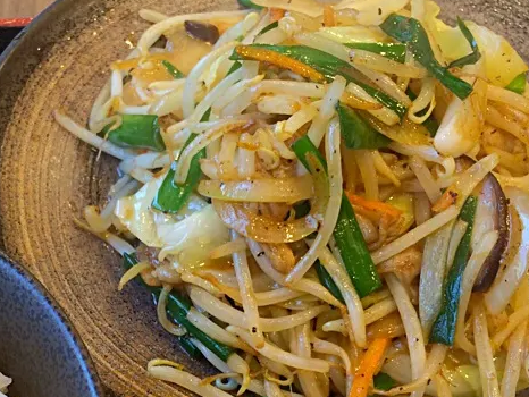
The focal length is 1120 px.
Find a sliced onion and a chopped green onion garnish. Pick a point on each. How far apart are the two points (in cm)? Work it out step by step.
Sliced onion: pixel (430, 267), depth ≈ 35.2 cm
Chopped green onion garnish: pixel (332, 69), depth ≈ 35.3 cm
Gap in the image plane ≈ 7.0 cm
Depth gap = 35.3 - 35.2 = 0.1 cm
Total distance = sqrt(gap in the image plane^2 + depth gap^2) = sqrt(7.0^2 + 0.1^2) = 7.0 cm
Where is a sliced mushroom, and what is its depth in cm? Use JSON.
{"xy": [490, 222], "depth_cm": 34.9}
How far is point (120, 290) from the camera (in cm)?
37.5
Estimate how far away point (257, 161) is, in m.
0.349
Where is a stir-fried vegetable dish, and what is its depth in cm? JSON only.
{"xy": [355, 216], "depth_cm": 35.0}
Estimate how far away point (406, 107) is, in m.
0.352
